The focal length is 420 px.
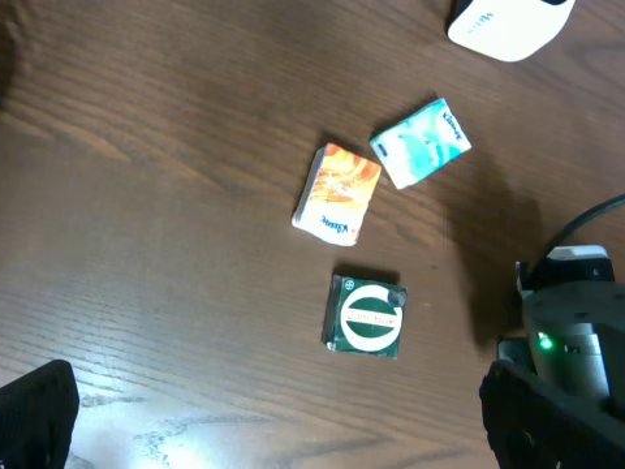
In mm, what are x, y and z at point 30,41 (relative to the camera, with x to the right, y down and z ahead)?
(-220, -151, 309)

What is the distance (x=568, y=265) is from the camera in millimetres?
322

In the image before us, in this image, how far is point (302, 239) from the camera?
0.372m

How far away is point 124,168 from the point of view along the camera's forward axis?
32.8cm

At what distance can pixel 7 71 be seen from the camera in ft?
0.996

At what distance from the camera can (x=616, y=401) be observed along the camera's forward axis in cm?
22.5

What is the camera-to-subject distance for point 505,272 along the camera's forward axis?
0.436m

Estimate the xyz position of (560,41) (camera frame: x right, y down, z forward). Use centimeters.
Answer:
(26.0, -20.4, 46.7)

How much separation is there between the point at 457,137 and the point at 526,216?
12.5cm

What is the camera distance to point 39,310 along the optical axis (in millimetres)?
306

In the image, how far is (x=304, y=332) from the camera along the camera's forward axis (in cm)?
37.0

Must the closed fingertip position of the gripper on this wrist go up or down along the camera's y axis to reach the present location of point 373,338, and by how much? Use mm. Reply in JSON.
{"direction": "down", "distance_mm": 54}

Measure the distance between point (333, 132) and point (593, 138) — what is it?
294 mm

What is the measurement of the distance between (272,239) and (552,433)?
0.302 m

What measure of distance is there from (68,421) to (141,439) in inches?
10.90

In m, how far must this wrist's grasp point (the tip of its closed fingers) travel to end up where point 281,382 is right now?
0.285

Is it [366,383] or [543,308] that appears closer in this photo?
[543,308]

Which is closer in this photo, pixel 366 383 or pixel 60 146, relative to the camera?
pixel 60 146

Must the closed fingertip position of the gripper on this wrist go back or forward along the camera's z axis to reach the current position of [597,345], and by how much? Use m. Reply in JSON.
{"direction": "forward", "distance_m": 0.132}

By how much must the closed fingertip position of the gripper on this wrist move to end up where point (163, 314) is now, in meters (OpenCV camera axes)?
(-0.112, 0.031, 0.240)

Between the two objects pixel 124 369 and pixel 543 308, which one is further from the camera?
pixel 124 369

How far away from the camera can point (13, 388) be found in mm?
75

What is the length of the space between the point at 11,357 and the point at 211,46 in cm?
29.6

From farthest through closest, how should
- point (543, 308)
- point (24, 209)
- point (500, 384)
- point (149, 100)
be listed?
1. point (149, 100)
2. point (24, 209)
3. point (543, 308)
4. point (500, 384)

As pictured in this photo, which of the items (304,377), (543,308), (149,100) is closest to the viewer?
(543,308)

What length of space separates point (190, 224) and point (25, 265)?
129mm

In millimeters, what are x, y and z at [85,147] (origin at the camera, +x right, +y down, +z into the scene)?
(-180, -69, 320)
